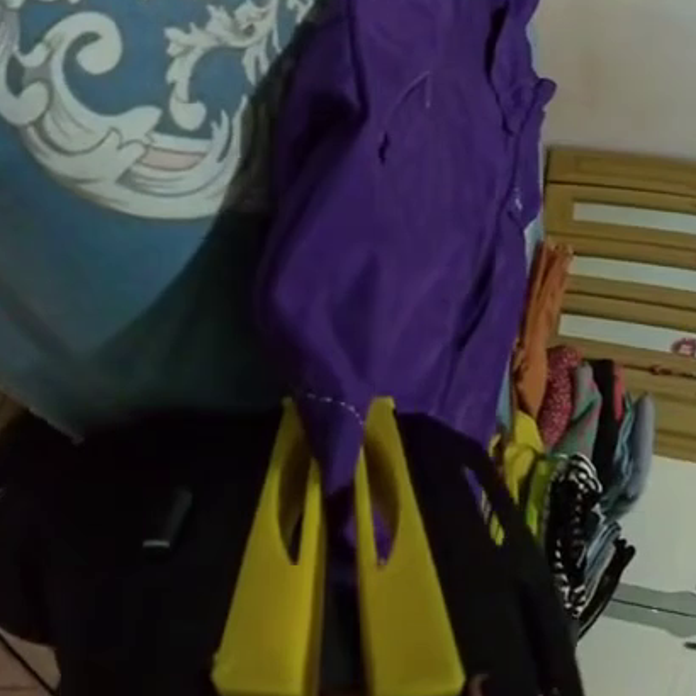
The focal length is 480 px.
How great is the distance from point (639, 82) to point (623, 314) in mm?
1652

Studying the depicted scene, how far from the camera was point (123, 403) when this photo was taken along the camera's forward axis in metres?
0.275

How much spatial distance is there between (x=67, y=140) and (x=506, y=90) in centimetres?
81.9

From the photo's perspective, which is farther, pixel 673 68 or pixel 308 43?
pixel 673 68

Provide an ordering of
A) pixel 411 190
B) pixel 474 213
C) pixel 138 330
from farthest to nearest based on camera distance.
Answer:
pixel 474 213, pixel 411 190, pixel 138 330

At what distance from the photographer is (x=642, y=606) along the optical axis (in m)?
1.688

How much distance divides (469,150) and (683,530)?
213.4 centimetres

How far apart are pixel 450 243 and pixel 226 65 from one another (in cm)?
38.2

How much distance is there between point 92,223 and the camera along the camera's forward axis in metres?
0.181

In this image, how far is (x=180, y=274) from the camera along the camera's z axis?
0.727ft

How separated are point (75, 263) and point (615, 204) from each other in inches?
139.63

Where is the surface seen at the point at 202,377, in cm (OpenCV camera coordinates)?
(-8.4, 1.6, 26.9)

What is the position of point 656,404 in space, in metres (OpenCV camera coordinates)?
(1.631, 0.251, 2.216)

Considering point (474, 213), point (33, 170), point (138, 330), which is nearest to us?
point (33, 170)

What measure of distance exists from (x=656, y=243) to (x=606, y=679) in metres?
2.564

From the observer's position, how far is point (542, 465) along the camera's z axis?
114.3 centimetres

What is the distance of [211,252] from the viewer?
0.228 m

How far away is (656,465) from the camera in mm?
2009

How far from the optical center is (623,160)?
3.129 meters

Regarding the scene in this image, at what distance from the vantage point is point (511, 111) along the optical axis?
0.794 m

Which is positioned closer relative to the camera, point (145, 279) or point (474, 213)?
point (145, 279)

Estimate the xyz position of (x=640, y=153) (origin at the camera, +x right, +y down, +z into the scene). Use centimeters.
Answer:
(219.5, -153.6, 312.1)

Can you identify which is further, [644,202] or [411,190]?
[644,202]
